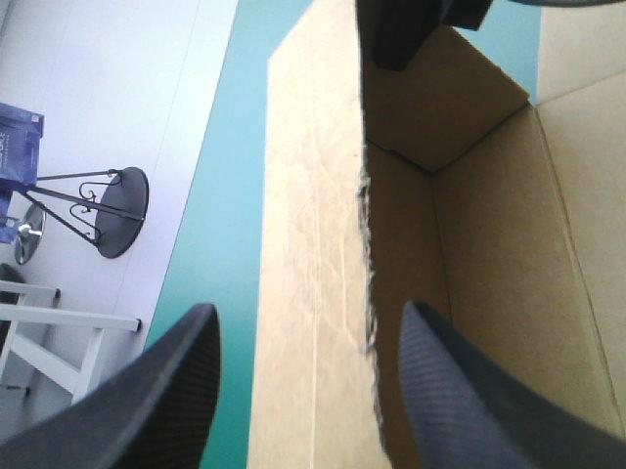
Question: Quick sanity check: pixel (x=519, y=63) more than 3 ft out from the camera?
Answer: No

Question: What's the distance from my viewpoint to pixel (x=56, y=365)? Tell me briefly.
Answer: Roughly 8.3 ft.

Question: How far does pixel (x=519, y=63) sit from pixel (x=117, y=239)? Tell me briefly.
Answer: Straight line: 8.4 ft.

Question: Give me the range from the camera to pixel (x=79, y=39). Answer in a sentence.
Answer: That's 11.9 ft.

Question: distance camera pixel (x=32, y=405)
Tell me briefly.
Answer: 9.4 ft or so.

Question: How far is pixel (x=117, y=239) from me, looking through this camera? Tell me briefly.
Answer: Estimated at 8.7 ft.

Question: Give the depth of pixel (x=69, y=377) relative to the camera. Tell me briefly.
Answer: 7.8 ft, roughly.

